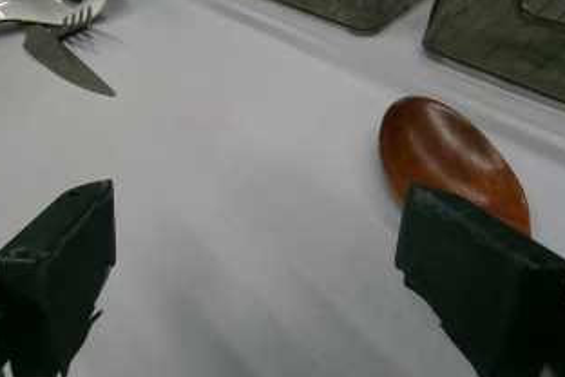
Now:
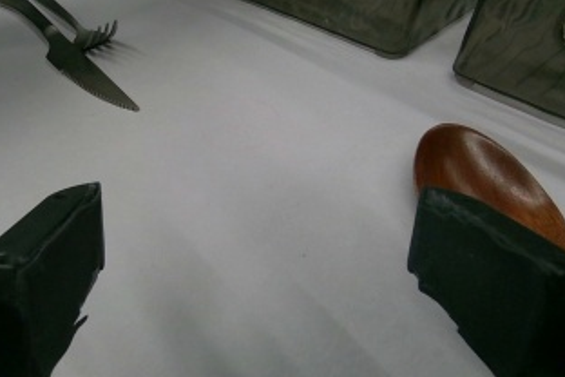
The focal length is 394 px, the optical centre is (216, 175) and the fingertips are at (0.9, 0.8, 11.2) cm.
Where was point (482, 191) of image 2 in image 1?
[445, 160]
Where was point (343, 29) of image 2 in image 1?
[317, 9]
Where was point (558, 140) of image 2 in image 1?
[521, 109]
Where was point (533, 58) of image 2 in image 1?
[498, 31]
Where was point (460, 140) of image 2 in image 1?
[424, 111]
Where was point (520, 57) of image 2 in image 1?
[486, 30]
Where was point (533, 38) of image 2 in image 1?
[499, 12]
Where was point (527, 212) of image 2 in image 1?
[487, 179]
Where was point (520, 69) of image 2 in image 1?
[486, 42]
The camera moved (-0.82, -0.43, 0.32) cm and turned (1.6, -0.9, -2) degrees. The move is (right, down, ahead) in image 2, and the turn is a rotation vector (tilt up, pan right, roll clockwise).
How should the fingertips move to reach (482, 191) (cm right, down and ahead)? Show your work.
Match in image 1: (445, 160)
Lens distortion: small
With the camera's turn undone = (445, 160) rotated by (-1.6, 0.9, 2) degrees = (453, 179)
Shift in x = 453 - 482 = -29 px
Pixels from centre = 453 - 216 = 237 px
Depth = (focal length · move right - pixels from centre · move ahead) / shift = (394 · (-0.82) - 237 · 0.32) / (-29) = (-323.08 - 75.84) / (-29) = -398.92 / (-29) = 13.8 cm
Right of the camera = (x - centre x) · depth / focal length = (482 - 216) · 13.8 / 394 = 9.3 cm
Down from the camera = (y - centre y) · depth / focal length = (191 - 175) · 13.8 / 394 = 0.6 cm
Offset = (right, down, depth) - fingertips = (9.3, 0.6, 13.8) - (0.9, 0.8, 11.2) = (8.4, -0.2, 2.6) cm
If I closed now, would that point be between the fingertips? no
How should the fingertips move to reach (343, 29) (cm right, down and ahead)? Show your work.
Match in image 1: (317, 9)
Lens distortion: small
With the camera's turn undone = (317, 9) rotated by (-1.6, 0.9, 2) degrees = (328, 25)
Shift in x = 328 - 343 = -15 px
Pixels from centre = 328 - 216 = 112 px
Depth = (focal length · move right - pixels from centre · move ahead) / shift = (394 · (-0.82) - 112 · 0.32) / (-15) = (-323.08 - 35.84) / (-15) = -358.92 / (-15) = 23.9 cm
Right of the camera = (x - centre x) · depth / focal length = (343 - 216) · 23.9 / 394 = 7.7 cm
Down from the camera = (y - centre y) · depth / focal length = (29 - 175) · 23.9 / 394 = -8.9 cm
Offset = (right, down, depth) - fingertips = (7.7, -8.9, 23.9) - (0.9, 0.8, 11.2) = (6.8, -9.7, 12.7) cm
If I closed now, would that point be between the fingertips? no
